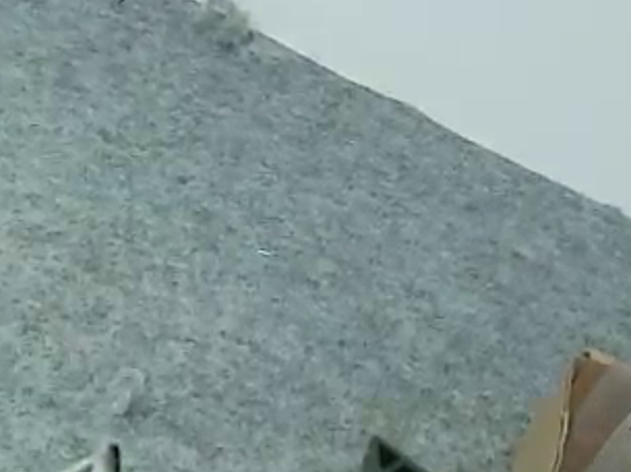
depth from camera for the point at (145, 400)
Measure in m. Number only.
0.265

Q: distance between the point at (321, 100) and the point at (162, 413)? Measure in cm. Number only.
16.8

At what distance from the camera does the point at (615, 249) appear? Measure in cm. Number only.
37.6

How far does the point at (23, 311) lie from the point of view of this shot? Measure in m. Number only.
0.275

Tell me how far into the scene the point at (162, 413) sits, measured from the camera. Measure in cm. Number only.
26.4

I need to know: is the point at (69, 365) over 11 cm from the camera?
yes

